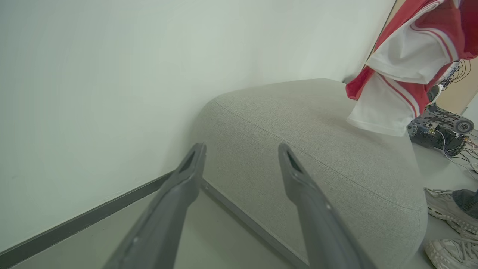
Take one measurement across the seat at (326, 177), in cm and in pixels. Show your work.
Real span: about 50.7 cm
Edge pixels: (212, 99), (420, 242)
Span in pixels = sqrt((420 - 212)^2 + (242 - 99)^2) = 252 px
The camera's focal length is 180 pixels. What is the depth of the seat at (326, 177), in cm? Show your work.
Depth = focal length * real span / span in pixels = 180 * 50.7 / 252 = 36.2 cm
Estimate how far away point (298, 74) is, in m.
0.969
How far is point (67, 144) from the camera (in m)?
0.316
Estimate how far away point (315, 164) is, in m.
0.342
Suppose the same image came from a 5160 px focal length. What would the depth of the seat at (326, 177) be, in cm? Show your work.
Depth = focal length * real span / span in pixels = 5160 * 50.7 / 252 = 1038.1 cm
